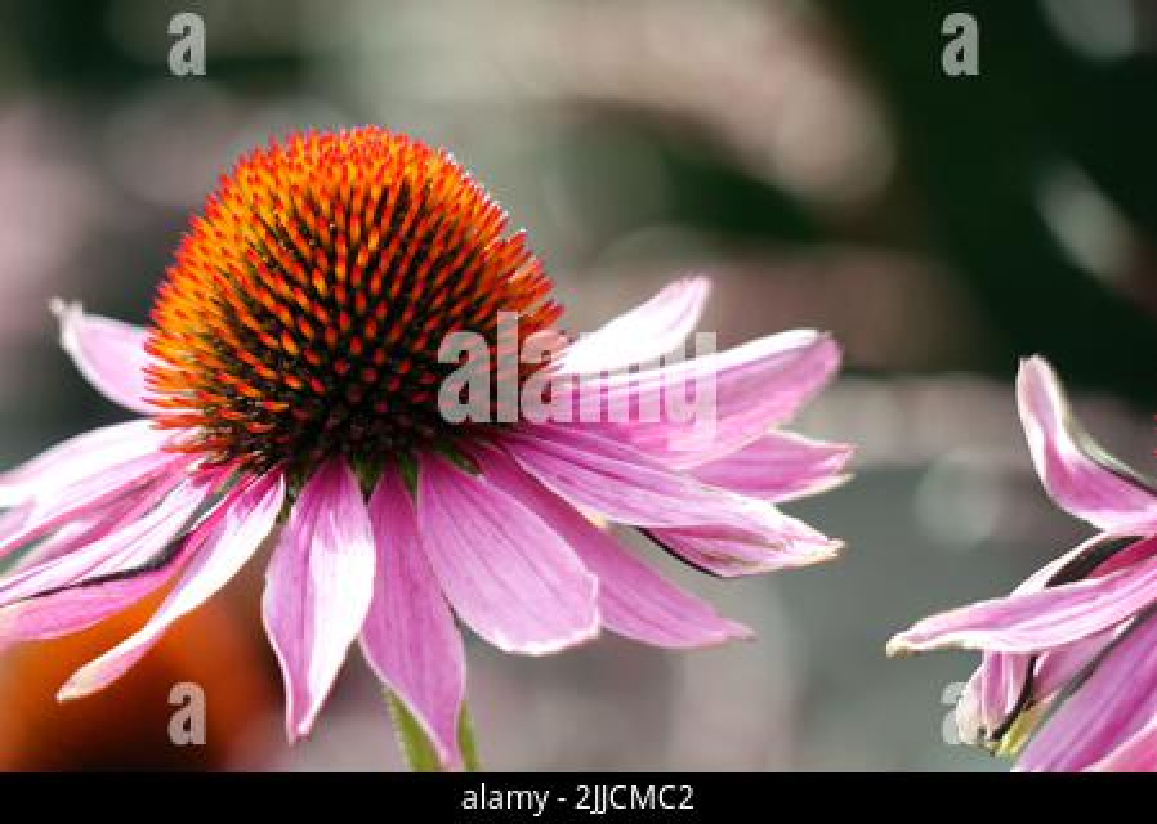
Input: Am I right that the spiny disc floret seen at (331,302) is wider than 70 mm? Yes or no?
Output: No.
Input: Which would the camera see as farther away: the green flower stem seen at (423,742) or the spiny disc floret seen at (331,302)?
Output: The spiny disc floret.
